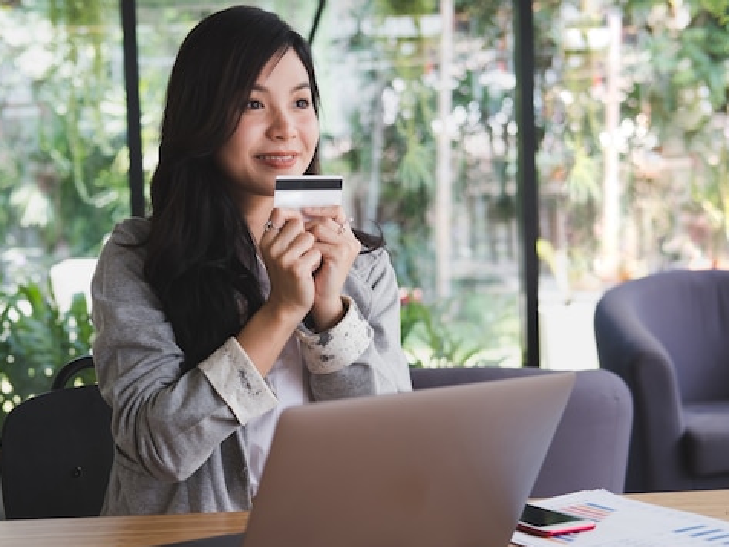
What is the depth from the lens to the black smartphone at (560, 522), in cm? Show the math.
Edge pixels: (523, 509), (593, 528)
True size across the view ≈ 8.3 cm
Apparent size = √((593 − 523)² + (528 − 509)²) = 73 px
Focal length ≈ 1280 px
Depth = focal length × true size ÷ apparent size = 1280 × 8.3 ÷ 73 = 145.5 cm
